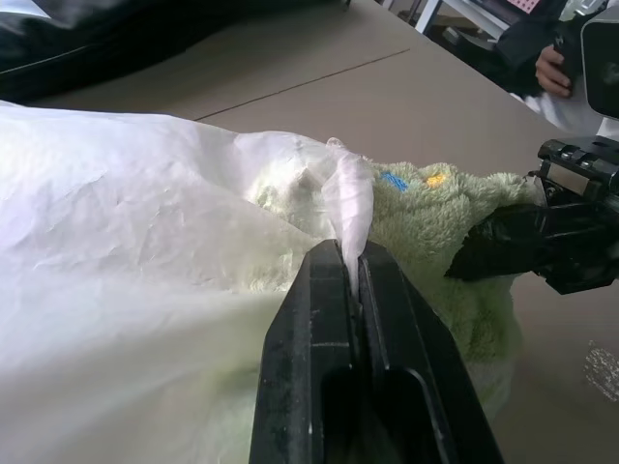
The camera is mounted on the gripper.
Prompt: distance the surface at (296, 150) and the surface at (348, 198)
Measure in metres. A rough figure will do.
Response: 0.03 metres.

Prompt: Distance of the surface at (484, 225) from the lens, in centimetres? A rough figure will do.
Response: 14 centimetres.

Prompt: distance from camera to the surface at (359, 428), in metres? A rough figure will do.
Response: 0.06 metres.

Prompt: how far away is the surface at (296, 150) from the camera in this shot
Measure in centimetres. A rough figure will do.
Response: 12 centimetres.

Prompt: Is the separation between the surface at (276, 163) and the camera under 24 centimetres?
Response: Yes.

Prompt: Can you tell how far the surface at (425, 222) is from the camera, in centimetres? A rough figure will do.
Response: 11 centimetres.

